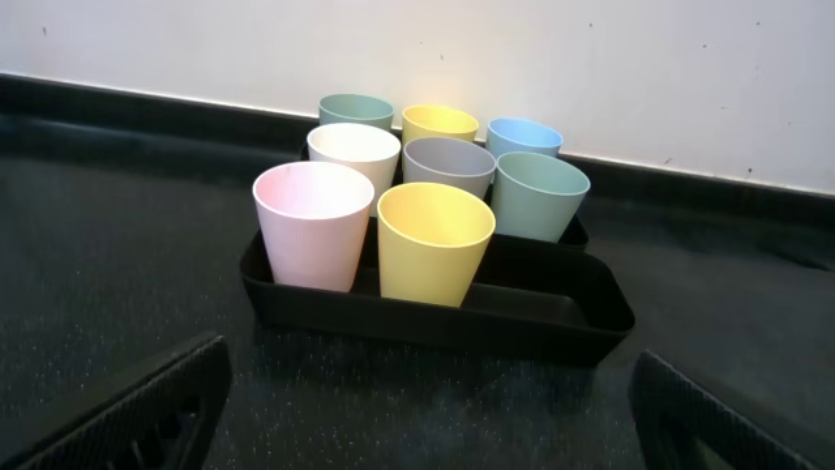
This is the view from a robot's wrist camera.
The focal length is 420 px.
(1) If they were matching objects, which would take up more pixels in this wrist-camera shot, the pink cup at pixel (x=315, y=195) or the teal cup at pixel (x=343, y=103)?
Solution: The pink cup
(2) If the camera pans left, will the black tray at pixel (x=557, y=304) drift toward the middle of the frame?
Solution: No
